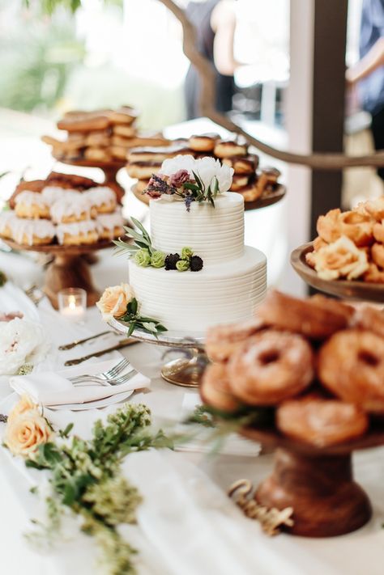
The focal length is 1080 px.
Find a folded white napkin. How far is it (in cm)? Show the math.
Position in the image: (66, 389)
Edge pixels: (13, 387), (149, 381)
Size in pixels = sqrt((149 - 13)^2 + (387 - 381)^2) = 136 px
Real size: about 20.4 cm
Distance = focal length * real size / size in pixels = 1080 * 20.4 / 136 = 162.0 cm
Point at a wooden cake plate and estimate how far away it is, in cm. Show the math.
Position in the image: (247, 205)
Edge pixels: (134, 195), (281, 198)
Size in pixels = sqrt((281 - 134)^2 + (198 - 195)^2) = 147 px
Real size: about 27.5 cm
Distance = focal length * real size / size in pixels = 1080 * 27.5 / 147 = 202.0 cm
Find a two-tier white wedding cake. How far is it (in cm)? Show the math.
Position in the image: (218, 272)
Edge pixels: (197, 331), (203, 158)
Size in pixels = sqrt((203 - 197)^2 + (331 - 158)^2) = 173 px
Real size: about 27.0 cm
Distance = focal length * real size / size in pixels = 1080 * 27.0 / 173 = 168.6 cm
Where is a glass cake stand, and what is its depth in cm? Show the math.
Position in the image: (175, 343)
Edge pixels: (113, 318), (203, 371)
Size in pixels = sqrt((203 - 113)^2 + (371 - 318)^2) = 104 px
Real size: about 16.5 cm
Distance = focal length * real size / size in pixels = 1080 * 16.5 / 104 = 171.3 cm
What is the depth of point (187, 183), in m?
1.67
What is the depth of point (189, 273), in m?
1.64
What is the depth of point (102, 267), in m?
2.36
